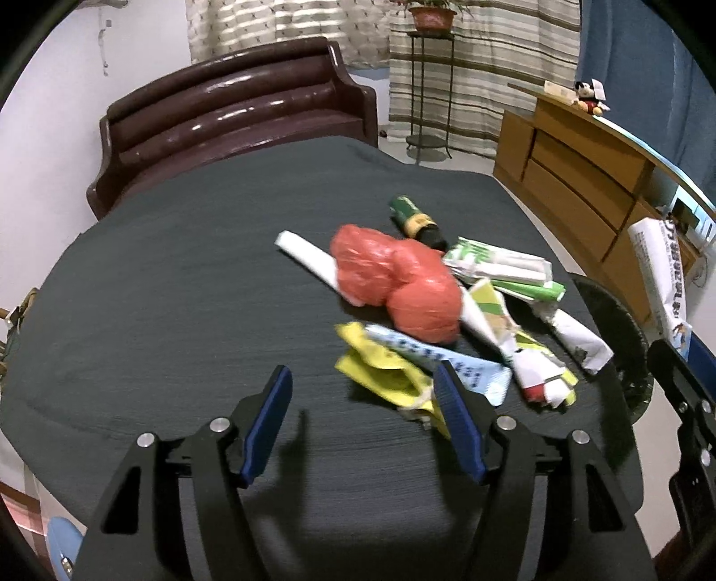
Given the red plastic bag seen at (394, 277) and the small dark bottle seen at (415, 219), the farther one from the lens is the small dark bottle.
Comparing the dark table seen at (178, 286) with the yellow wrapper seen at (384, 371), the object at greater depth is the dark table.
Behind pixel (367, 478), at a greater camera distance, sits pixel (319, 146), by 308 mm.
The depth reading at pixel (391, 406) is 134 mm.
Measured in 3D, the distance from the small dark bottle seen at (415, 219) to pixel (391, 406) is 128 mm.
